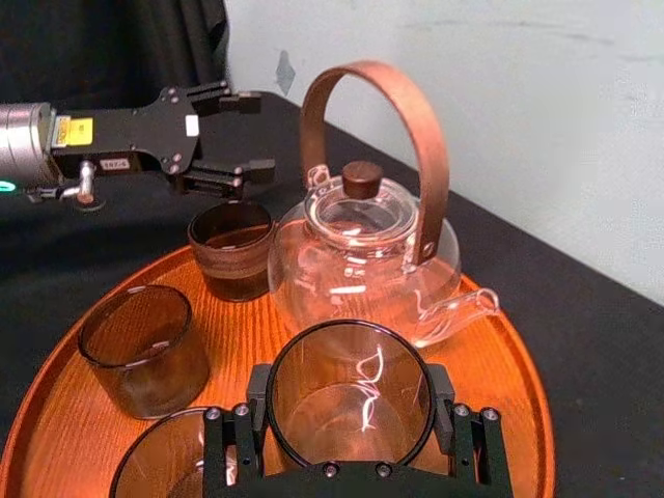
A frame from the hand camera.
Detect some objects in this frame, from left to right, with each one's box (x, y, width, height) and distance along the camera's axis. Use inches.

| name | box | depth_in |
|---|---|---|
| round wooden tray | [0, 248, 554, 250] | 9.8 |
| glass teapot | [269, 61, 230, 287] | 10.0 |

